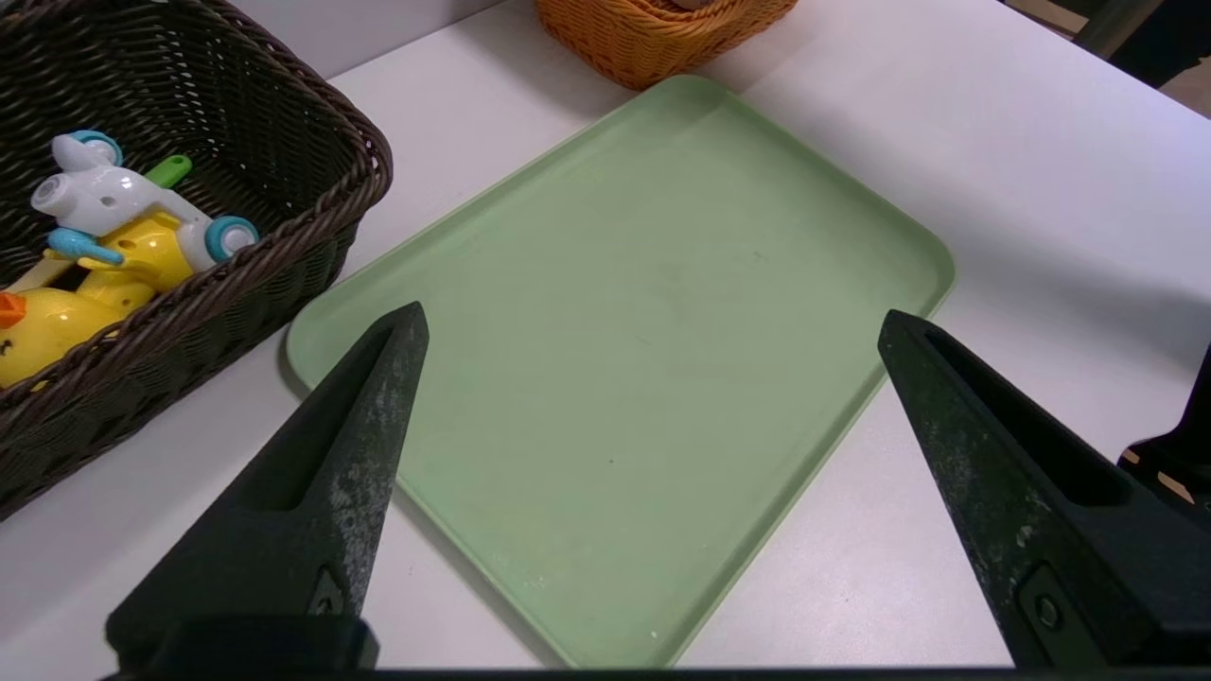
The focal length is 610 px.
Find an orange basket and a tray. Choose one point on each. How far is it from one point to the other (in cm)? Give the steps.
Orange basket: at (640, 39), depth ≈ 43.0 cm
Tray: at (658, 287), depth ≈ 39.6 cm
Difference across the image ≈ 17.9 cm
Depth difference = 43.0 − 39.6 = 3.4 cm
Distance = √(difference across the image² + depth difference²) = √(17.9² + 3.4²) = 18.2 cm
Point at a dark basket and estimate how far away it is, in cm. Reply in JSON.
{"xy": [166, 74], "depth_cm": 34.0}
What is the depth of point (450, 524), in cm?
30.4
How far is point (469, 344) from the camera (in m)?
0.356
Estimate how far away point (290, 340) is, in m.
0.329
